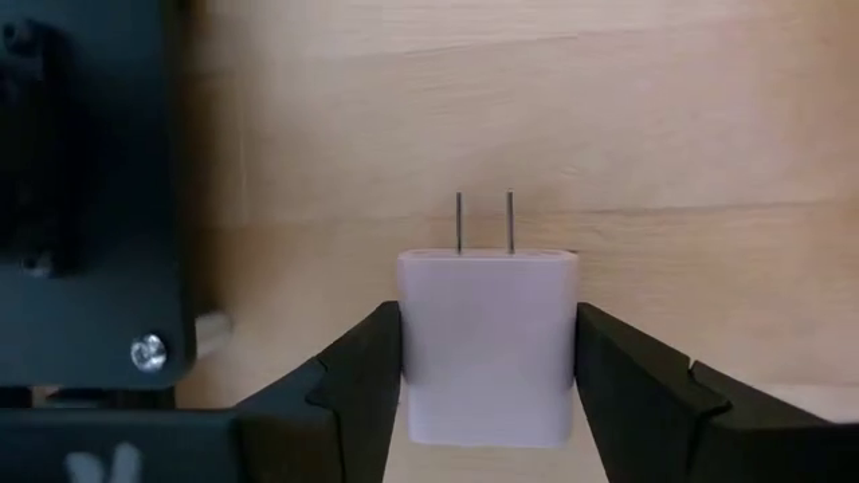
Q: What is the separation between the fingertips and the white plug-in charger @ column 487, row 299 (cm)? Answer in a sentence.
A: Measured at the fingertips, my distance to the white plug-in charger @ column 487, row 299 is 1.3 cm.
